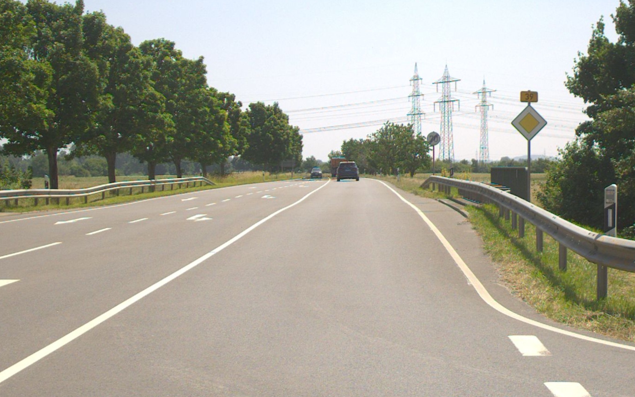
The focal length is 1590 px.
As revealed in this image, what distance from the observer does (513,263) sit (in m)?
23.1

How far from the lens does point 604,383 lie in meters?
11.2

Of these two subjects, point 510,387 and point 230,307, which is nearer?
point 510,387

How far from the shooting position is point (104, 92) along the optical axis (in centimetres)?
6820

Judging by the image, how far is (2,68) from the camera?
5095cm

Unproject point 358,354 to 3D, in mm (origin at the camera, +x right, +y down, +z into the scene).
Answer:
(332, 1252, 12900)

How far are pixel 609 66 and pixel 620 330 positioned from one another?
42.3m

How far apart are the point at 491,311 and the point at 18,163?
173 ft

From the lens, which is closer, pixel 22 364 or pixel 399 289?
pixel 22 364

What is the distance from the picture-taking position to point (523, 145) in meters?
35.6

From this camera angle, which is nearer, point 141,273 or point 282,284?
point 282,284

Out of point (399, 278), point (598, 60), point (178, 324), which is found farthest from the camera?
point (598, 60)

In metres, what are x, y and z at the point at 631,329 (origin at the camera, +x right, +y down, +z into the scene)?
(2.82, 1.17, 14.21)

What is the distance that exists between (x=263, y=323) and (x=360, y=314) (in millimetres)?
1282

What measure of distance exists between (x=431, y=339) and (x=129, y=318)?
329cm

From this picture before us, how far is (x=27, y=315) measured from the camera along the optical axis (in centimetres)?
1591

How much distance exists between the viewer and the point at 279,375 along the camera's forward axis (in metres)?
11.6

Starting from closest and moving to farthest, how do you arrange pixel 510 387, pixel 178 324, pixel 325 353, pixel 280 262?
pixel 510 387, pixel 325 353, pixel 178 324, pixel 280 262

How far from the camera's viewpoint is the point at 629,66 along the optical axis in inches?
2156

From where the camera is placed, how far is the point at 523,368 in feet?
39.6

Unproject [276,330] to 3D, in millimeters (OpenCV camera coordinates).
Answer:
(-374, 1214, 14755)

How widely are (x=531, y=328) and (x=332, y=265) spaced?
8.39 metres

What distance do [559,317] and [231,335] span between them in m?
3.50
